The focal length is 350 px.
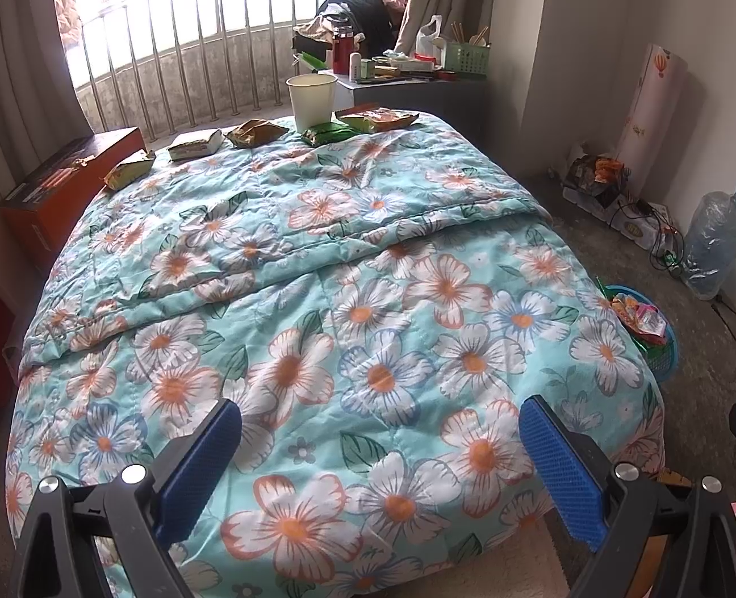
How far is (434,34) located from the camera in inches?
40.76

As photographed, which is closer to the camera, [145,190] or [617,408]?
[617,408]

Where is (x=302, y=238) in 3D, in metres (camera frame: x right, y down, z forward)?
(-0.060, -0.055, 0.314)

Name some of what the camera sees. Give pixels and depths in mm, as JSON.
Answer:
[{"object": "white paper cup", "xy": [312, 101], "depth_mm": 436}, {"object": "floral quilt", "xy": [323, 314], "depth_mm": 268}]

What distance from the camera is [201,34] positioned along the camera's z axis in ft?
4.944

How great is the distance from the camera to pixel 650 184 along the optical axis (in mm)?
1158

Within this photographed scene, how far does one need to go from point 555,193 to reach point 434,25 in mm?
869

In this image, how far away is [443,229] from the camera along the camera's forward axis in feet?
1.079

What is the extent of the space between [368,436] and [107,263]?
0.325m

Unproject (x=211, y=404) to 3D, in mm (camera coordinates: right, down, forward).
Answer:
(-108, 72, 216)

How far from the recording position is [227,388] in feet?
0.736

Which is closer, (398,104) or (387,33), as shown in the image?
(398,104)

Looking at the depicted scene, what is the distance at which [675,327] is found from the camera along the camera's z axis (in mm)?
835

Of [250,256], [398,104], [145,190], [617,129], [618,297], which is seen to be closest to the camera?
[250,256]

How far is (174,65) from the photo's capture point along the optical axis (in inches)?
62.28

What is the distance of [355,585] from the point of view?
0.162m

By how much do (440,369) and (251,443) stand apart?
13.6 centimetres

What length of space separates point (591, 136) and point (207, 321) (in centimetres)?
187.3
